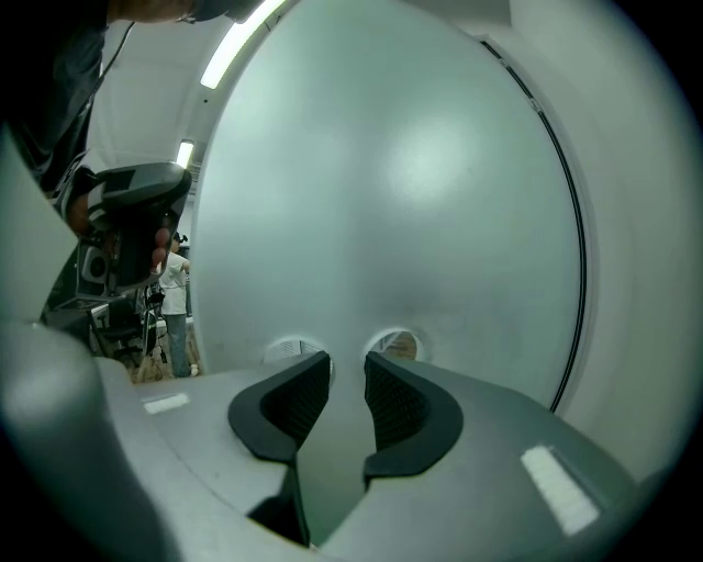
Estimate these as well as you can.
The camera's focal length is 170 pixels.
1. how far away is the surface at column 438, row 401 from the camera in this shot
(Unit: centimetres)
The camera is 5.4cm from the surface at column 438, row 401.
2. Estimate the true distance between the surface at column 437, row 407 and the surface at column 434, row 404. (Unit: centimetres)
0.2cm
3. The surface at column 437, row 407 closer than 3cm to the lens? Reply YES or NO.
NO
